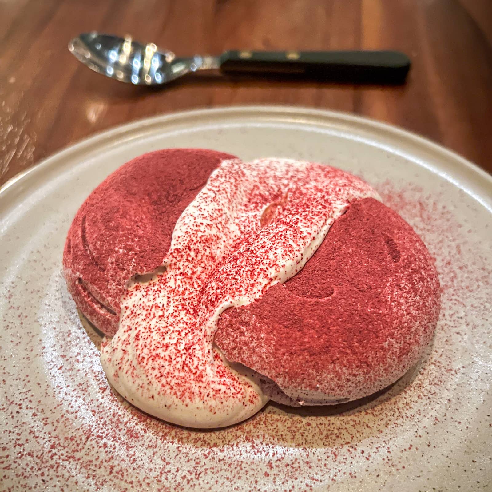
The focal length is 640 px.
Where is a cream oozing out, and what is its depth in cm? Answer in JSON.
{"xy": [217, 283], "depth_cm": 21.3}
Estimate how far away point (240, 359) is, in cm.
20.2
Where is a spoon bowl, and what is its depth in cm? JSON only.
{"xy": [133, 60], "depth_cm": 33.8}
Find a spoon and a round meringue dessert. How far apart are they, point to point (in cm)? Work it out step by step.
Spoon: pixel (231, 61), depth ≈ 33.4 cm
Round meringue dessert: pixel (246, 284), depth ≈ 20.8 cm
Difference in the image plane ≈ 10.8 cm
Depth difference = 33.4 - 20.8 = 12.6 cm
Straight-line distance = √(difference in the image plane² + depth difference²) = √(10.8² + 12.6²) = 16.6 cm
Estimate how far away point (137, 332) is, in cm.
20.9
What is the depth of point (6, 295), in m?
0.236
